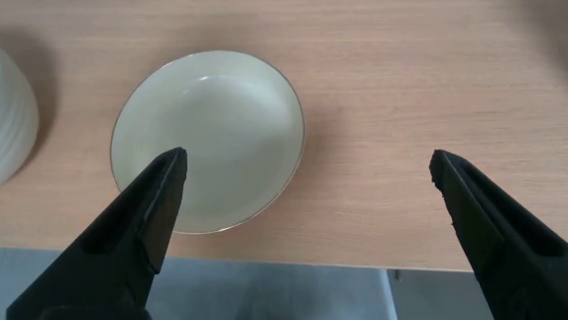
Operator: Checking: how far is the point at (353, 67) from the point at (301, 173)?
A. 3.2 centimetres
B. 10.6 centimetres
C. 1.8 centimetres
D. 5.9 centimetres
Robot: B.
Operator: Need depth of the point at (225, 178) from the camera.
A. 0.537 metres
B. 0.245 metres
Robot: B.
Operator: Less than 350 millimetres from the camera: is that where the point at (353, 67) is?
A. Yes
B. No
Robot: A.
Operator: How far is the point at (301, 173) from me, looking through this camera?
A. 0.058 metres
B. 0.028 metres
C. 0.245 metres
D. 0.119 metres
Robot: C.
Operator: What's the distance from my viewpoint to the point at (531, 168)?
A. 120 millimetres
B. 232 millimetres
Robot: B.
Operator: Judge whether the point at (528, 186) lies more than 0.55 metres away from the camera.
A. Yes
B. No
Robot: B.
